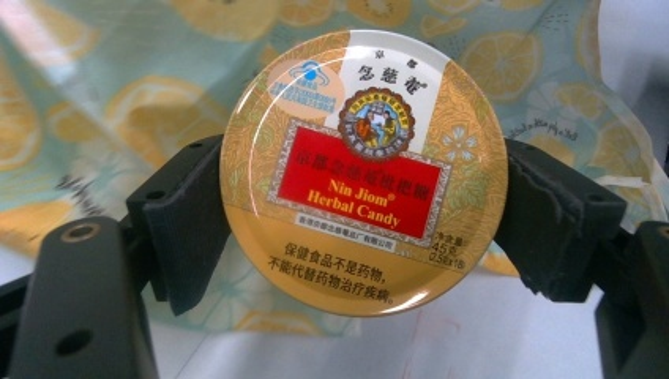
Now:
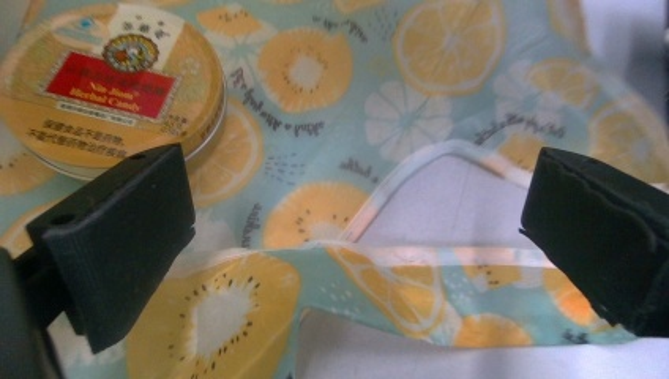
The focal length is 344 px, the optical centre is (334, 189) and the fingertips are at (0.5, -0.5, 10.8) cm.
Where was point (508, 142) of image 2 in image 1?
[533, 139]
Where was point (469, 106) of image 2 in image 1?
[508, 111]
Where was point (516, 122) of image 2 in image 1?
[541, 125]
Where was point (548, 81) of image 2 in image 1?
[569, 98]
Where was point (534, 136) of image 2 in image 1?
[554, 137]
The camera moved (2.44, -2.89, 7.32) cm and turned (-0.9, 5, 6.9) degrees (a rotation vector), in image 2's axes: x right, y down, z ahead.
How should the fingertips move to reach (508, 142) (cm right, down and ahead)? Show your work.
Match in image 1: (533, 139)
Lens distortion: small
With the camera's turn undone = (533, 139) rotated by (0.9, -5, -6.9) degrees = (488, 115)
Shift in y = 115 - 142 = -27 px
Pixels from centre = 115 - 189 = -74 px
Depth = (focal length × move down - pixels from centre × move ahead) / shift = (344 × (-2.89) - (-74) × 7.32) / (-27) = (-994.16 - (-541.68)) / (-27) = -452.48 / (-27) = 16.8 cm
Right of the camera = (x - centre x) × depth / focal length = (508 - 334) × 16.8 / 344 = 8.5 cm
Down from the camera = (y - centre y) × depth / focal length = (142 - 189) × 16.8 / 344 = -2.3 cm
Offset = (right, down, depth) - fingertips = (8.5, -2.3, 16.8) - (0.5, -0.5, 10.8) = (8.0, -1.8, 6.0) cm
Is that point where the fingertips would close? no
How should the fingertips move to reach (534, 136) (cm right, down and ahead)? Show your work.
Match in image 1: (554, 137)
Lens distortion: small
With the camera's turn undone = (554, 137) rotated by (0.9, -5, -6.9) degrees = (507, 111)
Shift in x = 507 - 534 = -27 px
Pixels from centre = 507 - 334 = 173 px
Depth = (focal length × move right - pixels from centre × move ahead) / shift = (344 × 2.44 - 173 × 7.32) / (-27) = (839.36 - 1266.36) / (-27) = -427 / (-27) = 15.8 cm
Right of the camera = (x - centre x) × depth / focal length = (534 - 334) × 15.8 / 344 = 9.2 cm
Down from the camera = (y - centre y) × depth / focal length = (136 - 189) × 15.8 / 344 = -2.4 cm
Offset = (right, down, depth) - fingertips = (9.2, -2.4, 15.8) - (0.5, -0.5, 10.8) = (8.7, -1.9, 5.0) cm
Is that point where the fingertips would close? no
